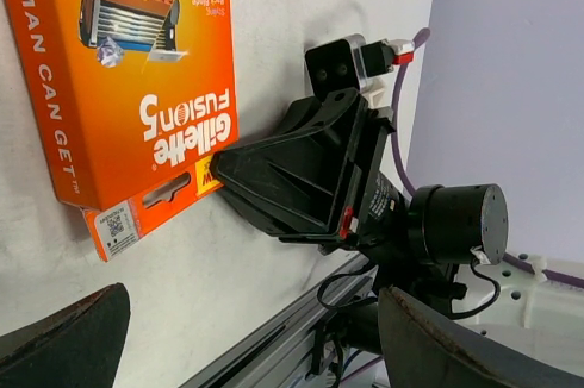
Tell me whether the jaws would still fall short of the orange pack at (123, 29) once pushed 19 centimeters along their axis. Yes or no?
no
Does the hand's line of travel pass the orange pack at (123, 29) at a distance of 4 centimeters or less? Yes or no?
no
